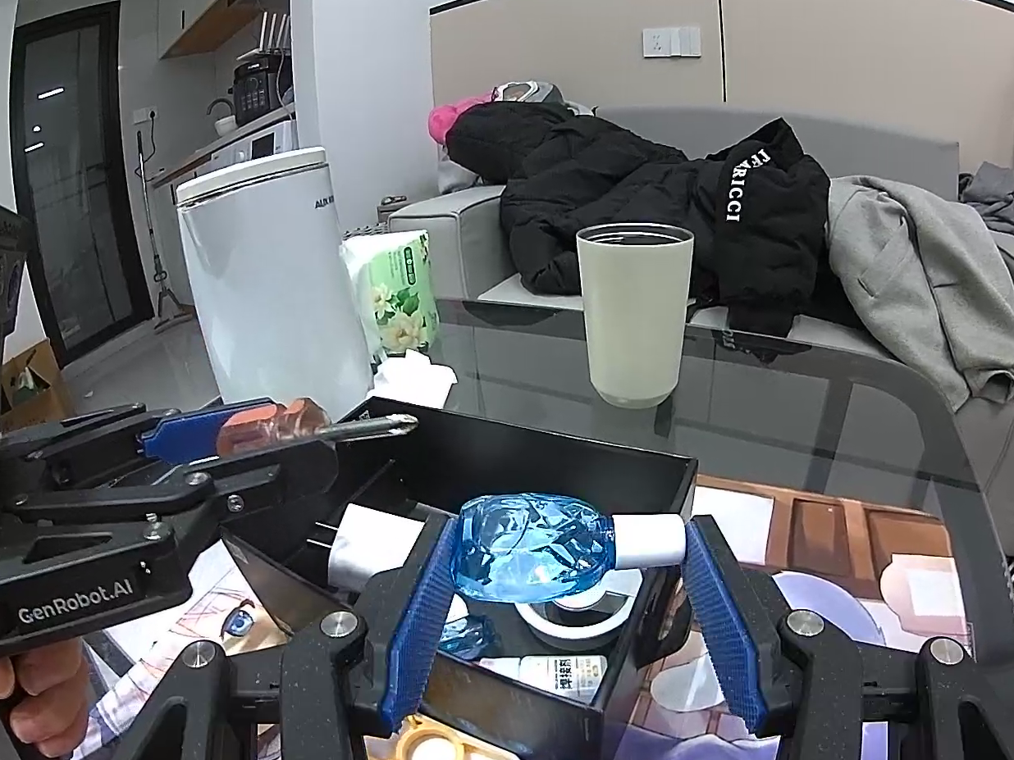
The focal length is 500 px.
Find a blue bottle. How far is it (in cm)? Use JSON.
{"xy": [527, 547], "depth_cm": 11.2}
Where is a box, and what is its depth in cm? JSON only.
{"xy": [454, 458], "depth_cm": 25.7}
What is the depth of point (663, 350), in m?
0.362
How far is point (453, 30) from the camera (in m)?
1.382
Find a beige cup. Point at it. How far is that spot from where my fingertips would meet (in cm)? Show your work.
Where the fingertips would meet: at (574, 541), depth ~ 12.9 cm
Beige cup: at (636, 270), depth ~ 32.4 cm
Forward = object depth - fingertip depth = 32.4 - 12.9 = 19.5 cm
Right of the fingertips ~ 4.2 cm
Down from the fingertips ~ -12.4 cm
Distance = sqrt(forward**2 + right**2 + down**2) = sqrt(19.5**2 + 4.2**2 + (-12.4)**2) = 23.5 cm
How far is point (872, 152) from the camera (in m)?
0.975
